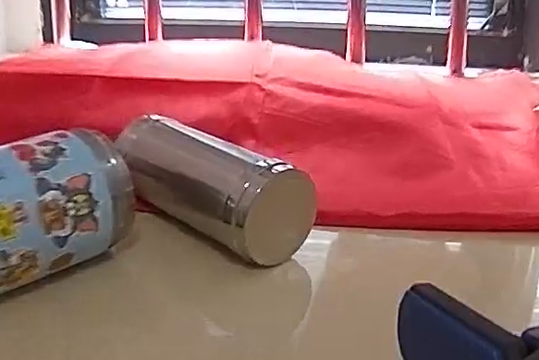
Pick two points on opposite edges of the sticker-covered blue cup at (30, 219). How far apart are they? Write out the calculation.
Real span ≈ 7.8 cm
Opposite edges: (2, 146), (51, 273)
Span in pixels = sqrt((51 - 2)^2 + (273 - 146)^2) = 136 px
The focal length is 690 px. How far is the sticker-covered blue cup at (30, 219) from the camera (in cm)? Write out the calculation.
Distance = focal length * real span / span in pixels = 690 * 7.8 / 136 = 39.6 cm
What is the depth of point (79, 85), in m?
0.68
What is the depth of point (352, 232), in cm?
45.7
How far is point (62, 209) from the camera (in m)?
0.38
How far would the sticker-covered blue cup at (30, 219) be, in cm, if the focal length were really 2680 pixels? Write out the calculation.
Distance = focal length * real span / span in pixels = 2680 * 7.8 / 136 = 153.7 cm
